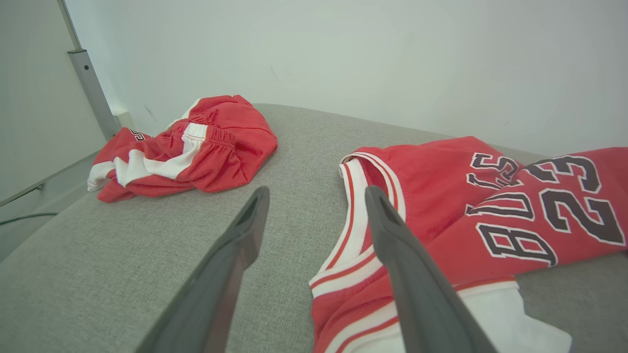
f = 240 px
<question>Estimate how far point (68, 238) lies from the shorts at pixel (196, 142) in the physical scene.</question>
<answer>5.7 inches.</answer>
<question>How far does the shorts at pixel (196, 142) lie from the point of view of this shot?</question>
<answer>8.9 inches.</answer>
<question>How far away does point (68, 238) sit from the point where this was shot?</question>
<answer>8.2 inches.</answer>
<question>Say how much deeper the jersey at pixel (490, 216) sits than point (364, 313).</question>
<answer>1.6 inches.</answer>
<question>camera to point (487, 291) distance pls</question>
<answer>6.4 inches.</answer>
